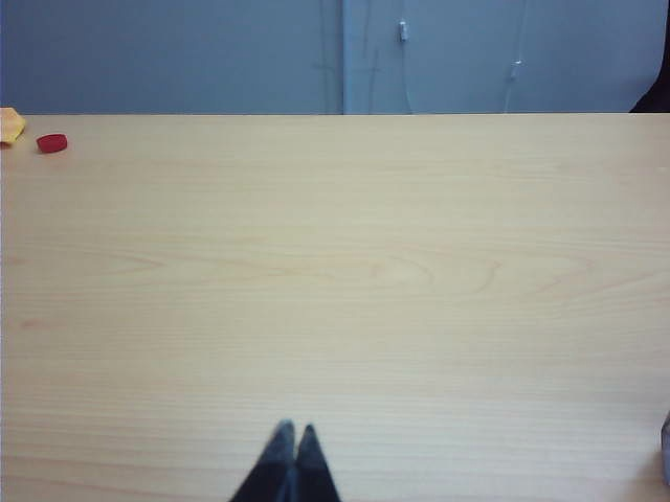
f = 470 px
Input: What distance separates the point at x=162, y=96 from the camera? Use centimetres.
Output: Approximately 177.1 centimetres.
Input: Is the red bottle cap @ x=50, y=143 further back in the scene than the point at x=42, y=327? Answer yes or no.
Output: yes
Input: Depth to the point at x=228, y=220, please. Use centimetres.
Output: That's 43.6 centimetres.
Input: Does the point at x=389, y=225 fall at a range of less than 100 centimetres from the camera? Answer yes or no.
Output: yes
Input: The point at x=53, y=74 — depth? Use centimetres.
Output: Maybe 172.7 centimetres.
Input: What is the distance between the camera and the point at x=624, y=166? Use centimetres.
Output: Somewhere near 52.0 centimetres.
